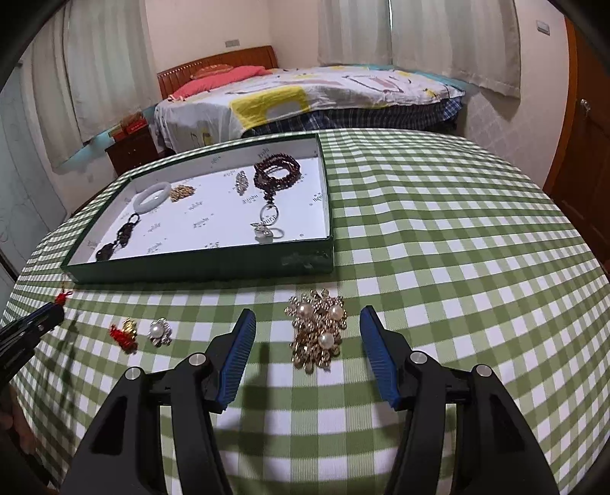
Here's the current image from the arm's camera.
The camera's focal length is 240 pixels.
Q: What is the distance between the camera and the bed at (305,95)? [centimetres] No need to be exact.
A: 52 centimetres.
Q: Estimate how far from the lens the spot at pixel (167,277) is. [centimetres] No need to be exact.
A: 17 centimetres.
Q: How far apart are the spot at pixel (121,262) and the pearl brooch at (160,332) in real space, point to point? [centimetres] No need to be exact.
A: 7 centimetres.
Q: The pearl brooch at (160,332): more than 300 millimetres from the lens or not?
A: Nope.
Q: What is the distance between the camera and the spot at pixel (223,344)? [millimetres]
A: 84 millimetres.
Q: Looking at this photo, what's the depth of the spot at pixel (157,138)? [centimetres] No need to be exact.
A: 176 centimetres.
